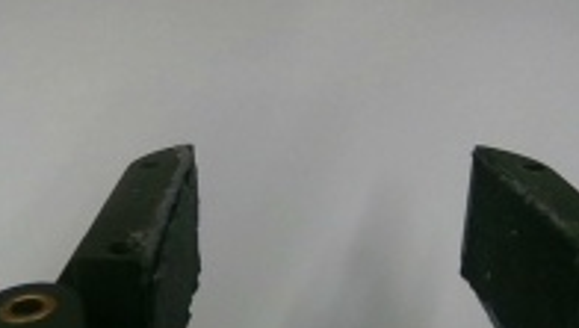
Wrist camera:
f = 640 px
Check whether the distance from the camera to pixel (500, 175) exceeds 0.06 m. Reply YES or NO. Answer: YES
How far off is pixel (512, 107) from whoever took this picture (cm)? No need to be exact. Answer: ~18 cm
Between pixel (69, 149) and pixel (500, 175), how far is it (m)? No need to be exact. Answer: ~0.12 m
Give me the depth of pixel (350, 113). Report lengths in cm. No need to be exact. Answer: ~18 cm
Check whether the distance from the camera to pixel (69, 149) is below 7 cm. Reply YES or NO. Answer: NO
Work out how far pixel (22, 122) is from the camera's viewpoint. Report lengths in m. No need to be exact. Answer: ~0.17 m
